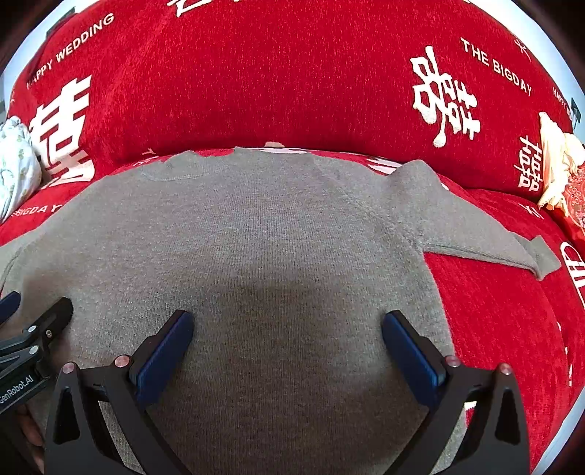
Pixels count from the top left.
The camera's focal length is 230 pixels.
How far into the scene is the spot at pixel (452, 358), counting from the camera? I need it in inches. 2.4
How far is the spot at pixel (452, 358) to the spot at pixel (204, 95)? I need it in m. 0.405
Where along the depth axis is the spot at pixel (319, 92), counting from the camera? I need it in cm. 27.7
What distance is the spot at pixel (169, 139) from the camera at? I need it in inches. 13.1
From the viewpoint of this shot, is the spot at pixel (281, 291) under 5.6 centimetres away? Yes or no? no
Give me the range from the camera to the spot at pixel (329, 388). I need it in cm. 8.5
